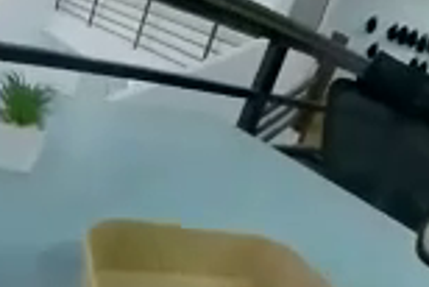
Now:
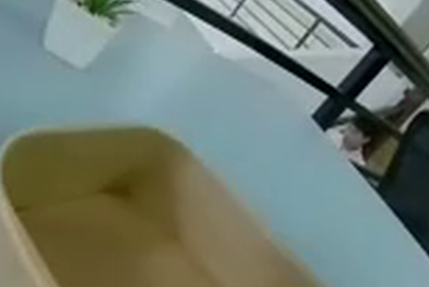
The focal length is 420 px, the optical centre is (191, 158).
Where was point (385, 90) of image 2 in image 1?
[295, 73]
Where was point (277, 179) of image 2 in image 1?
[223, 201]
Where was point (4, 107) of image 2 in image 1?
out of view
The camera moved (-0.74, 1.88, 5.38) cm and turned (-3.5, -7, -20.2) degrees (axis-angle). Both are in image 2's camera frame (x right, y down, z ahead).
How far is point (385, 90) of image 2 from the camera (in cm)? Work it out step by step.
Match in image 1: (295, 73)
Lens distortion: too large to triangulate
Estimated depth ≈ 418.5 cm
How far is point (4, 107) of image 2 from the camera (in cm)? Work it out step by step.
Match in image 1: out of view, so can't triangulate
Estimated depth ≈ 23.4 cm
